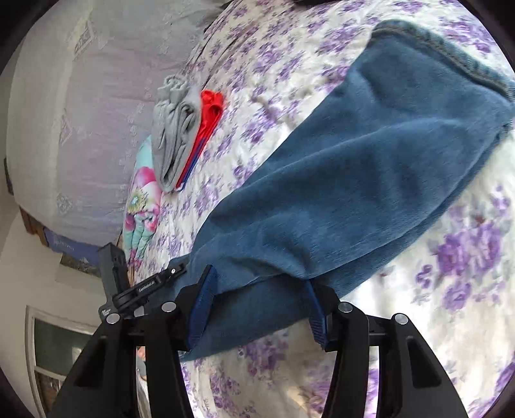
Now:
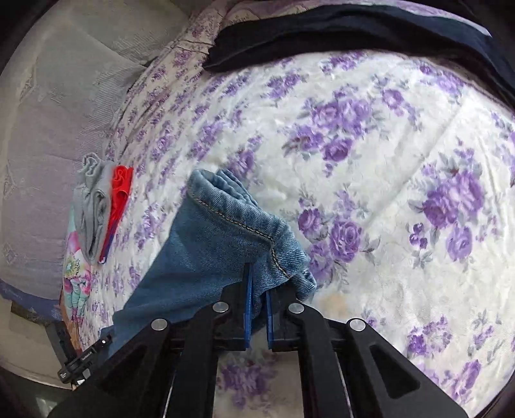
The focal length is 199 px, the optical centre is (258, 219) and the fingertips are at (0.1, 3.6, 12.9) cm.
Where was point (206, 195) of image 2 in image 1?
[408, 25]
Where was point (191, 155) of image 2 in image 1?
[322, 51]
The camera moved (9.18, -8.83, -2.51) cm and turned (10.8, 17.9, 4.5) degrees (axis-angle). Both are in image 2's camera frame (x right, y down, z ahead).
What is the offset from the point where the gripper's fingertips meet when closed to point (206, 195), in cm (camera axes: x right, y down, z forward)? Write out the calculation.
Match in image 1: (408, 25)
Lens distortion: too large to triangulate
Depth ≈ 11.6 cm
Right of the camera ≈ -3.2 cm
Down from the camera ≈ -1.4 cm
Offset = (right, down, depth) - fingertips = (-3.2, -1.4, 11.6) - (0.1, 3.6, 12.9) = (-3.3, -5.0, -1.3) cm
Between the fingers? no
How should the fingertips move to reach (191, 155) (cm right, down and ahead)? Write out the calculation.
Match in image 1: (322, 51)
Lens distortion: too large to triangulate
Depth ≈ 23.7 cm
Right of the camera ≈ -8.8 cm
Down from the camera ≈ -8.3 cm
Offset = (right, down, depth) - fingertips = (-8.8, -8.3, 23.7) - (0.1, 3.6, 12.9) = (-8.9, -11.9, 10.8) cm
Between the fingers? no
